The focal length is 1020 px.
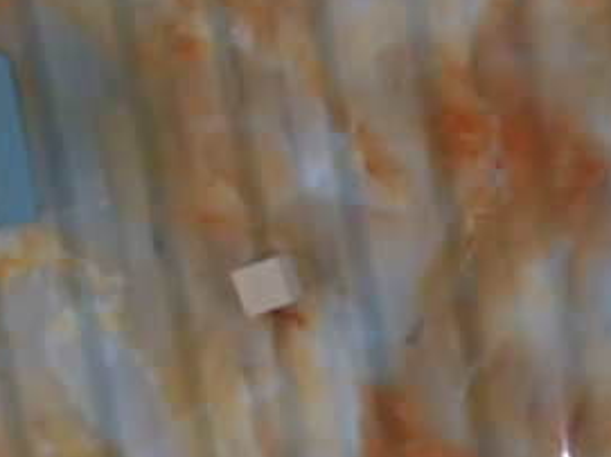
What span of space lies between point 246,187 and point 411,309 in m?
0.086

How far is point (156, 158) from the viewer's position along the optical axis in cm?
43.6

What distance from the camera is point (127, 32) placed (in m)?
0.433

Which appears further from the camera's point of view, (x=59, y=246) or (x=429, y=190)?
(x=59, y=246)

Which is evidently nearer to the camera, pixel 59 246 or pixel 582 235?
pixel 582 235

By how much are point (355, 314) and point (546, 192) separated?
9.4 cm

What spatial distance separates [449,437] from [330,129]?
138mm

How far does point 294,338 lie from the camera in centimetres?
43.3

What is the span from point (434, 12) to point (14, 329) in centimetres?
22.5

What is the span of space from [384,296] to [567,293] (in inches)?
2.97

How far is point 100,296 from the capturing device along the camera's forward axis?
1.468ft

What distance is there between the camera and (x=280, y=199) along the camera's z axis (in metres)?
0.428

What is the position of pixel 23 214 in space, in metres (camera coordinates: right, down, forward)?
(-0.115, -0.006, 0.435)

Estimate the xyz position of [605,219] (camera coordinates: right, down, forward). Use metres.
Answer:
(0.121, -0.004, 0.402)

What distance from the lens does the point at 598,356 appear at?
0.408 meters

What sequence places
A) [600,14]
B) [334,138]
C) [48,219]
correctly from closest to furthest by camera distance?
[600,14] → [334,138] → [48,219]

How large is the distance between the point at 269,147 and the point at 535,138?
11.0cm

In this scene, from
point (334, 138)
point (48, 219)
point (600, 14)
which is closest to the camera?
point (600, 14)

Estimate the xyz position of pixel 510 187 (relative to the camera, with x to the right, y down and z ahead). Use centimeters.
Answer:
(8.3, -1.7, 40.8)

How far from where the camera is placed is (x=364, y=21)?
16.28 inches

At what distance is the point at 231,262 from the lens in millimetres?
435

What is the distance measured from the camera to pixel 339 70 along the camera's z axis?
16.44 inches
